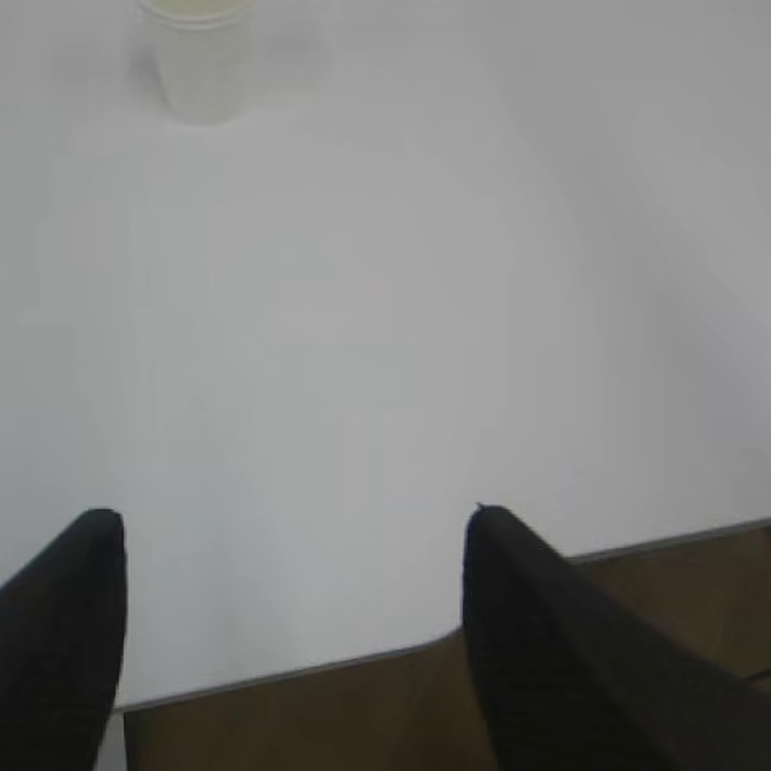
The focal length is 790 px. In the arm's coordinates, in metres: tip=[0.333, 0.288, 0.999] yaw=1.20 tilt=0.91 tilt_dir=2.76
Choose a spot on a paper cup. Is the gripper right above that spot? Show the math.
Paper cup: pixel (198, 61)
Where the gripper would land: (274, 739)
Offset right in the picture ≈ -0.051 m
Offset up in the picture ≈ 0.361 m
Picture right, in the arm's axes = (cos(yaw), sin(yaw)) = (cos(1.20), sin(1.20)) = (0.362, 0.932)
Picture up, in the arm's axes = (-sin(yaw), cos(yaw)) = (-0.932, 0.362)
Move = offset right × picture right + offset up × picture up = -0.051 × (0.362, 0.932) + 0.361 × (-0.932, 0.362) = (-0.355, 0.083) m
New position = tip + move = (0.333, 0.288) + (-0.355, 0.083) = (-0.022, 0.371) m
Distance to move = √((-0.355)² + 0.083²) = 0.365 m
Lined up (within 0.02 m)? 0.365 ≥ 0.02, so no
